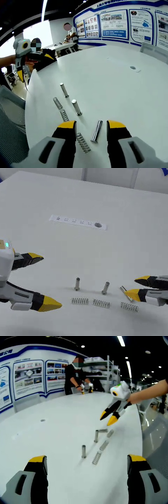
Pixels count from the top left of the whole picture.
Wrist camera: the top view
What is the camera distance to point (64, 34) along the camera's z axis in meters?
3.739

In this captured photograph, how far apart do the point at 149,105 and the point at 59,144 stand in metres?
0.261

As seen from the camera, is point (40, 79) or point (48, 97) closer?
point (48, 97)

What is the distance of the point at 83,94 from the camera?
0.261 meters

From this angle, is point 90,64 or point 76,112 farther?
point 90,64

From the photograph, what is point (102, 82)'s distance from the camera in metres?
0.299

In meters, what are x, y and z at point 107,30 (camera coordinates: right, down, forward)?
(0.776, -1.954, 2.069)

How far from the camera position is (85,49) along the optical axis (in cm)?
88.1

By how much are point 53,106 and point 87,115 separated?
0.417 feet

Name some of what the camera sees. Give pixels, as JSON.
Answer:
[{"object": "mesh chair", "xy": [6, 115]}]

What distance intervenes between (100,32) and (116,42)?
841 mm

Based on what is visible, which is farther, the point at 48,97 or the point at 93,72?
the point at 93,72

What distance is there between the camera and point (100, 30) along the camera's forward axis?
2.335 metres

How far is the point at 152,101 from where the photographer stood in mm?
167

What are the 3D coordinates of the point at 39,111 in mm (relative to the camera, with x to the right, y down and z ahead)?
(-167, 99, 225)

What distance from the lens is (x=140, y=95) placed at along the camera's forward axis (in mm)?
203

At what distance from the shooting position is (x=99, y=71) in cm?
36.9

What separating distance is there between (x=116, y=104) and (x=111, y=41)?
2.701 metres
